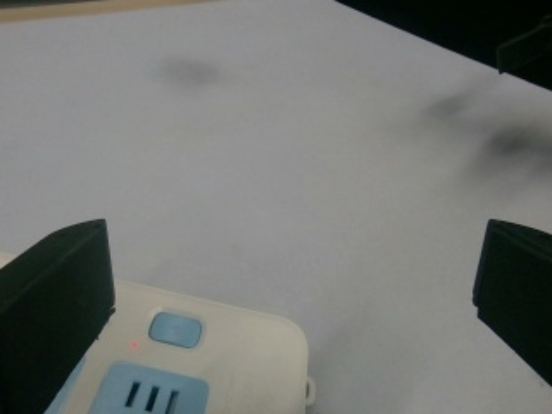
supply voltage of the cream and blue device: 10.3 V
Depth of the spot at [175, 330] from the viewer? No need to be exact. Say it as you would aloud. five inches
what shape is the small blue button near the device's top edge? Rounded rectangle
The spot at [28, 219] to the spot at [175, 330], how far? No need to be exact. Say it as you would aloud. five inches
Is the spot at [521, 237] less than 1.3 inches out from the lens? no
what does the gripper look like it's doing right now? It seems to be open and hovering near a cream and blue device, though it isn't holding anything.
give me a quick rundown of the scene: Wrist view of a pale grey-white surface with some blurry dark shadows on it. Two dark gripper jaws come in from the left and right, spread apart with nothing between them. A cream device with blue parts and a small red light is partly in view at the bottom left, and there's something black in the top right corner.
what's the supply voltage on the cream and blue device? It's 10.3 V.
